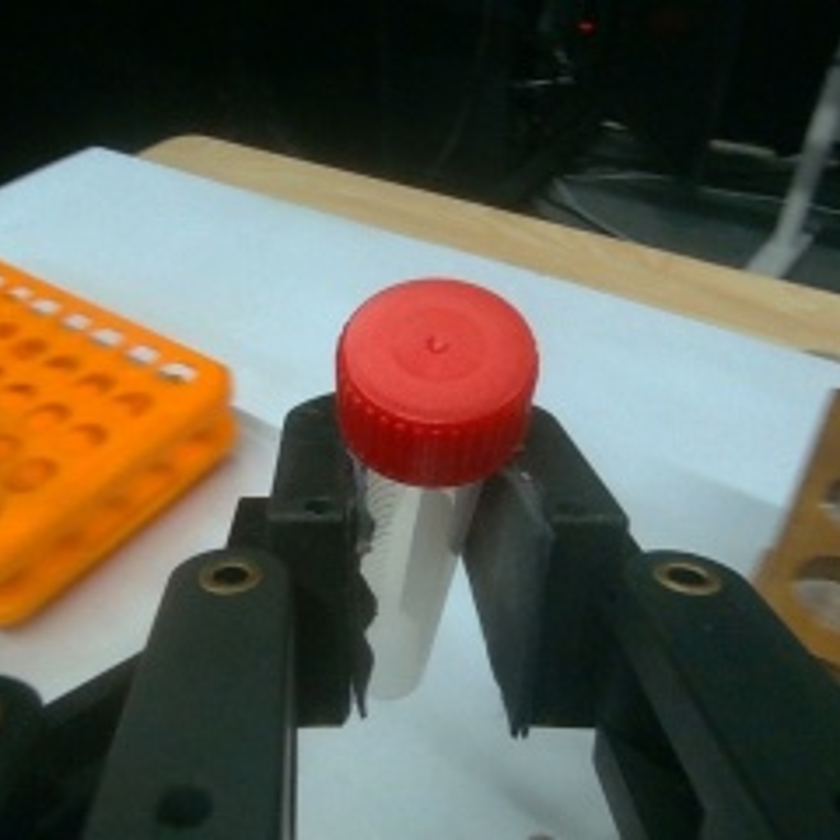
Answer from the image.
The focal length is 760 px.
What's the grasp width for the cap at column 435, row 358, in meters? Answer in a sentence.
The cap at column 435, row 358 measures 0.017 m across.

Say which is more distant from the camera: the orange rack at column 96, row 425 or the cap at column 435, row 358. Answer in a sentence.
Depth comparison of the orange rack at column 96, row 425 and the cap at column 435, row 358: the farther is the orange rack.

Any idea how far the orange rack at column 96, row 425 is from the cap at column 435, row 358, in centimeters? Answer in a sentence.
A string stretched from the orange rack at column 96, row 425 to the cap at column 435, row 358 would measure 23.6 cm.

